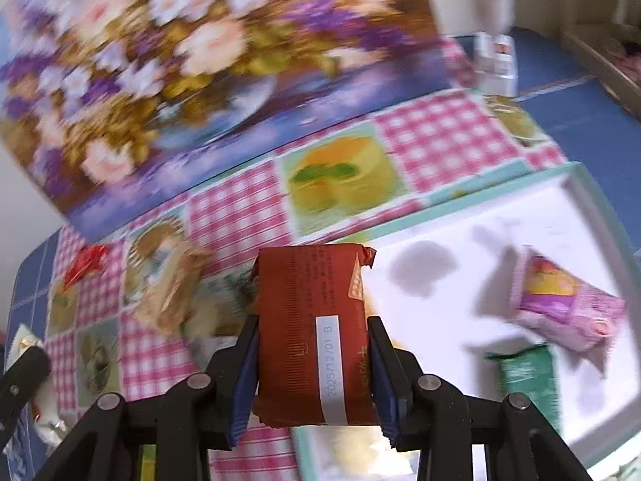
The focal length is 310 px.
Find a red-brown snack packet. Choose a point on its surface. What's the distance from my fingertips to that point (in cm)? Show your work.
Where the fingertips would meet: pixel (312, 326), depth: about 12.9 cm
Red-brown snack packet: pixel (311, 335), depth: about 10.5 cm
Ahead = object depth - fingertip depth = 10.5 - 12.9 = -2.4 cm
Right of the fingertips: about 0.0 cm
Down from the fingertips: about -0.3 cm
Straight-line distance = sqrt(ahead^2 + right^2 + down^2) = sqrt((-2.4)^2 + 0.0^2 + (-0.3)^2) = 2.4 cm
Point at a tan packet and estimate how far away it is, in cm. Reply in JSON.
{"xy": [170, 294], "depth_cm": 27.7}
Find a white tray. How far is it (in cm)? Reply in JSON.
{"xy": [435, 234], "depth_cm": 24.3}
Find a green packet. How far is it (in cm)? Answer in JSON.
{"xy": [530, 383], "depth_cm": 14.6}
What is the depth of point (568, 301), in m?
0.148
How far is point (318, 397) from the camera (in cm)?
9.6
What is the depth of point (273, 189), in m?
0.330
